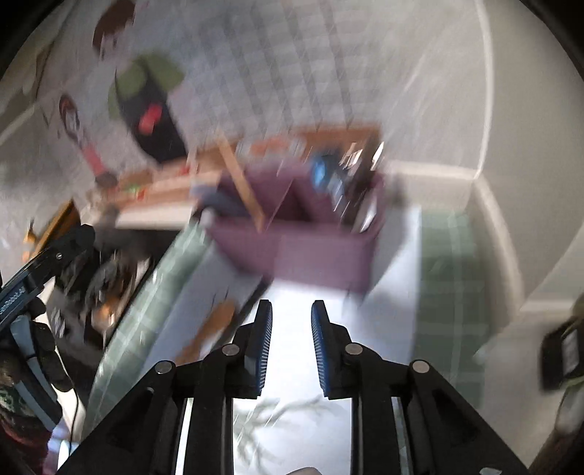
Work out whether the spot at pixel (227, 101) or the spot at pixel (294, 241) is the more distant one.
The spot at pixel (227, 101)
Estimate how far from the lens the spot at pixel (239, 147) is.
325 millimetres
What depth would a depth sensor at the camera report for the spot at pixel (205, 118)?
292 millimetres
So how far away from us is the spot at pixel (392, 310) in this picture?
207 millimetres
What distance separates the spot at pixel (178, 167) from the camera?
398 millimetres
